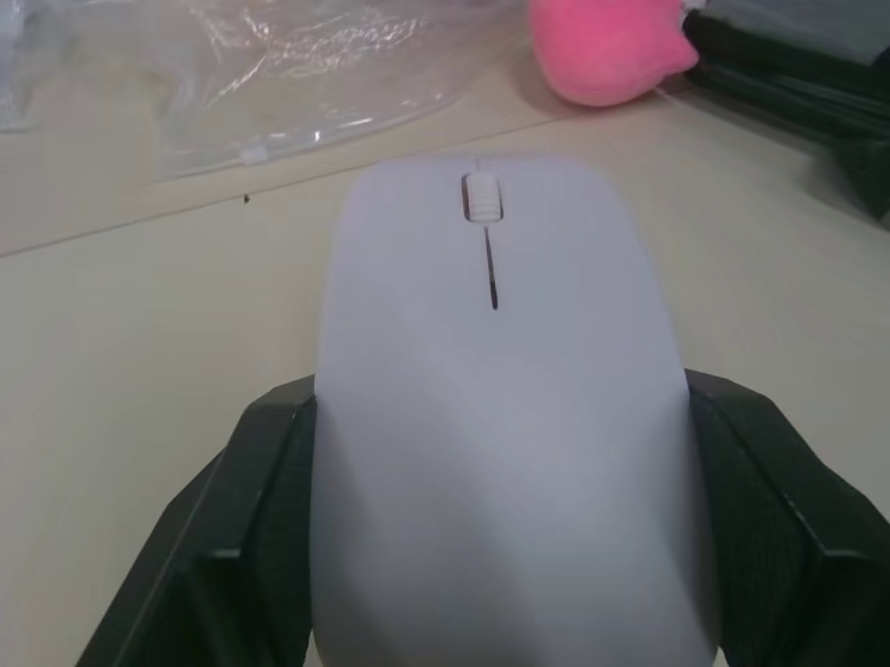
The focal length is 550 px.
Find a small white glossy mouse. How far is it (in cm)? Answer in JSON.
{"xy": [511, 513], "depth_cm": 7.2}
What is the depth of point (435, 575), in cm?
7.1
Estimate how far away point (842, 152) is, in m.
0.253
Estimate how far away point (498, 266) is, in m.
0.094
